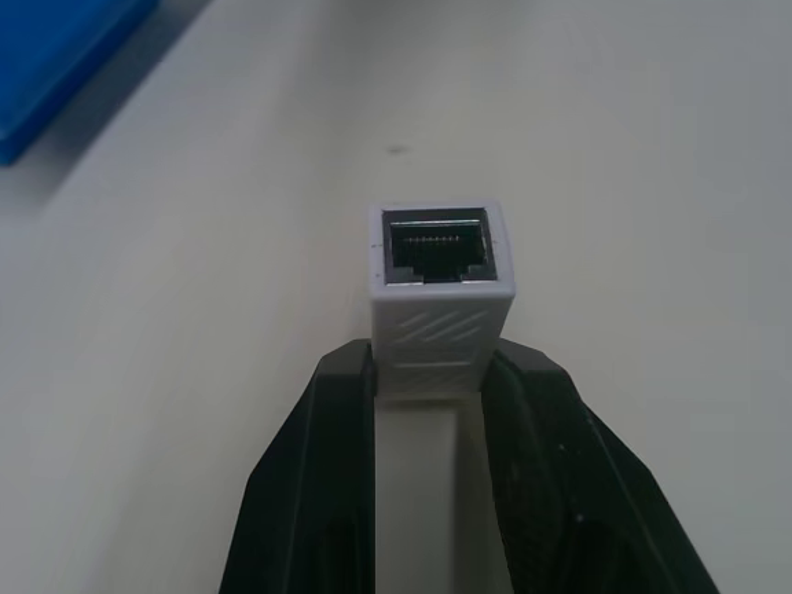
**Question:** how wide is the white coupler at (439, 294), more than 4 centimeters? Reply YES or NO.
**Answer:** NO

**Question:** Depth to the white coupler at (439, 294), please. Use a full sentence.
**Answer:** The depth of the white coupler at (439, 294) is 8 centimeters.

